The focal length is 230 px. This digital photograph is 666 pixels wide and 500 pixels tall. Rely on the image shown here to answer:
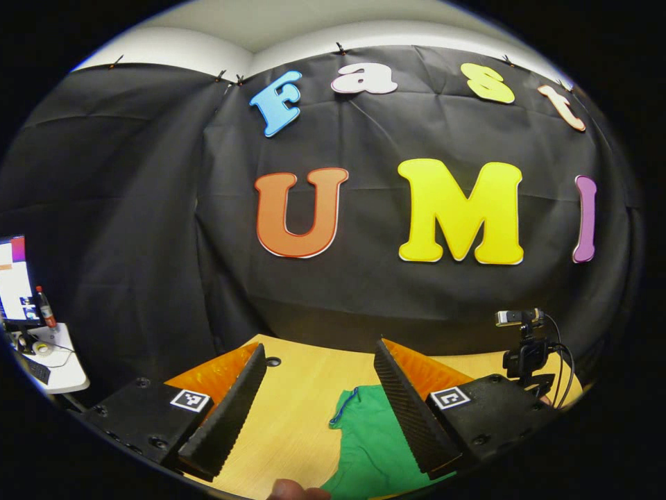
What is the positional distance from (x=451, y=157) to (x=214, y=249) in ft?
2.642

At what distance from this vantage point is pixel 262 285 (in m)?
0.656

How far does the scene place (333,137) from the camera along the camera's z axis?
22.96 inches

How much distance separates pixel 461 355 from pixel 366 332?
0.318 m

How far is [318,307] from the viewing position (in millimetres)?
604

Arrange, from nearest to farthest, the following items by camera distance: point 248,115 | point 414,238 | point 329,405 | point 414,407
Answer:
point 414,407 < point 329,405 < point 414,238 < point 248,115

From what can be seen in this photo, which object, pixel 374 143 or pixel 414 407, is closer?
pixel 414 407

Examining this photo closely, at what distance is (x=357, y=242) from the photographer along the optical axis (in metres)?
0.564

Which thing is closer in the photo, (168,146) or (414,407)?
(414,407)

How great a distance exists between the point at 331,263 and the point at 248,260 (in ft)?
0.905

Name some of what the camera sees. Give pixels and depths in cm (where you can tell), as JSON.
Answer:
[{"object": "stand", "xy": [525, 347]}, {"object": "table", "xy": [297, 410], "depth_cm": 36.4}, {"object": "monitor", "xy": [8, 278]}]

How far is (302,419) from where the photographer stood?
33.5 centimetres

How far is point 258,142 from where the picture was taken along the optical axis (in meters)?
0.669

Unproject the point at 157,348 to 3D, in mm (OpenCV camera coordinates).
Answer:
(-597, 382, 508)

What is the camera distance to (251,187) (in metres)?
0.677

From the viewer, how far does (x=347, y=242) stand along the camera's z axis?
22.49 inches

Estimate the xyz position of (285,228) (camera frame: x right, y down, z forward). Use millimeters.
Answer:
(-137, -72, 629)

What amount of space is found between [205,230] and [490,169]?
0.925 meters
